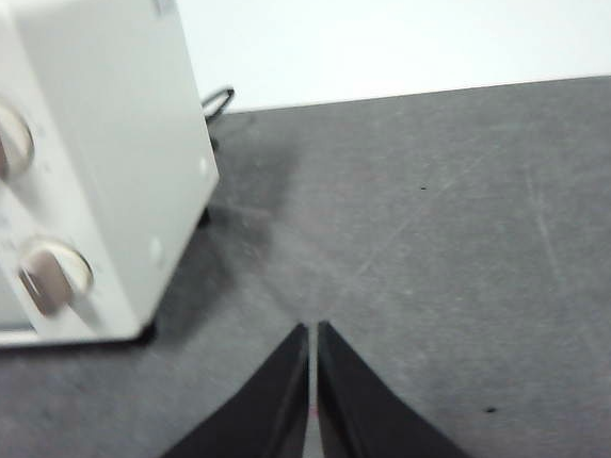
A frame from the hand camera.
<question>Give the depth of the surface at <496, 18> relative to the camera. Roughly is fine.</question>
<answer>About 24 in.</answer>
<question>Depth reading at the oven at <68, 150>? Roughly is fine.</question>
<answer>About 9 in.</answer>
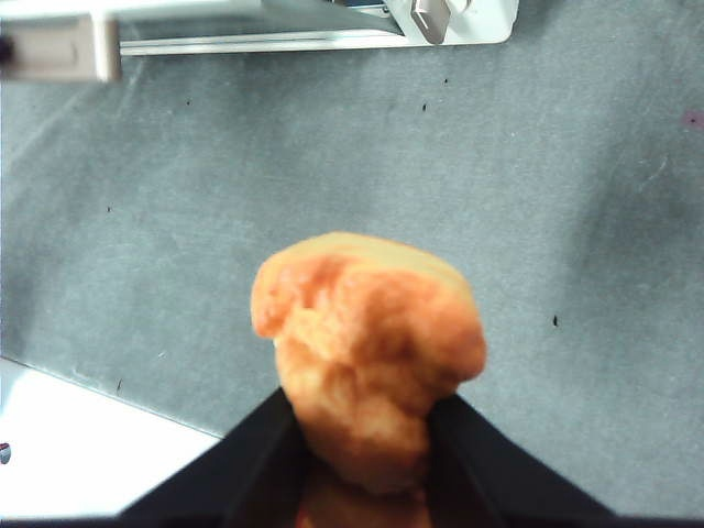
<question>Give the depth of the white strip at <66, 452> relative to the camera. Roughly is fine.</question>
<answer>About 17 in.</answer>
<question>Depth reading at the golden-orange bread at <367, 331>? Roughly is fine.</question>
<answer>About 3 in.</answer>
